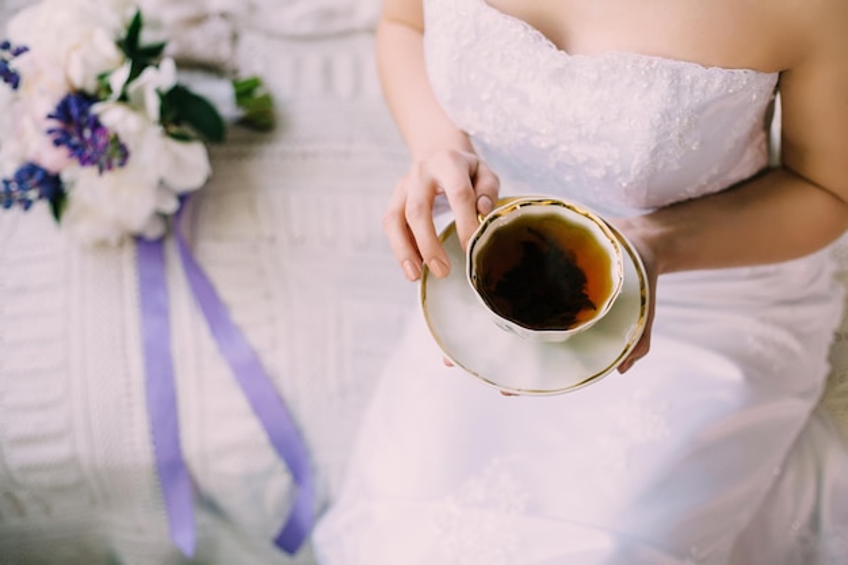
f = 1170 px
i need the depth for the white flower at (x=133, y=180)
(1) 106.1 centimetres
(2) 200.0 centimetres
1
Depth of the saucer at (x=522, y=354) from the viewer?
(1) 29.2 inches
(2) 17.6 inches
1
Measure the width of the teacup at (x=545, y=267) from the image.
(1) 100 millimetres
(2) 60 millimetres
1
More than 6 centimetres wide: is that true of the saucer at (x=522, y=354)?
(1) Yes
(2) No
1
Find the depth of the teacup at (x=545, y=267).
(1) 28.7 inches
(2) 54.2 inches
1
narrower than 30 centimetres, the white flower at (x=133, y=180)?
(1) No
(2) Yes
2
